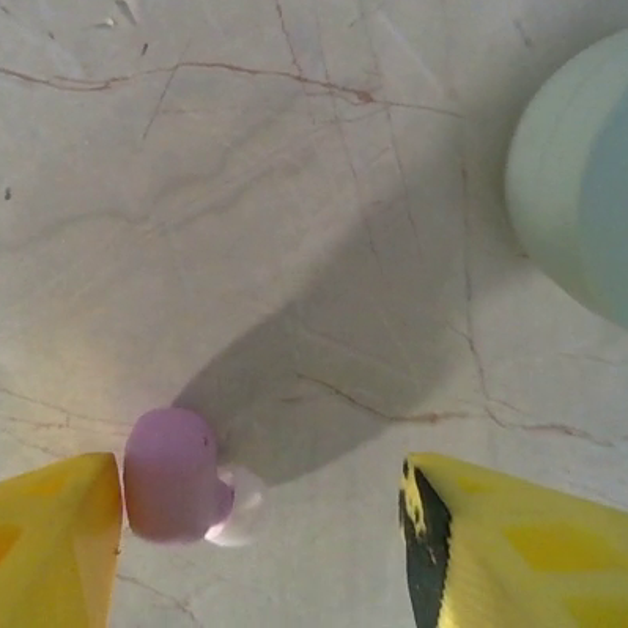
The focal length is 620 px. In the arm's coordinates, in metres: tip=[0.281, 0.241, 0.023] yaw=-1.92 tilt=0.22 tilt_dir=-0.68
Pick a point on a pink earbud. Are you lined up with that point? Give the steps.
Pink earbud: pixel (175, 474)
Spot straight below the gripper: (254, 446)
Offset right in the picture ≈ -0.013 m
Offset up in the picture ≈ 0.003 m
Picture right, in the arm's axes = (cos(yaw), sin(yaw)) = (cos(-1.92), sin(-1.92)) = (-0.342, -0.940)
Picture up, in the arm's axes = (-sin(yaw), cos(yaw)) = (0.940, -0.342)
Move = offset right × picture right + offset up × picture up = -0.013 × (-0.342, -0.940) + 0.003 × (0.940, -0.342) = (0.007, 0.011) m
Target = tip + move = (0.281, 0.241) + (0.007, 0.011) = (0.288, 0.252) m
Distance to move = √(0.007² + 0.011²) = 0.013 m
Lined up (within 0.02 m)? 0.013 < 0.02, so yes
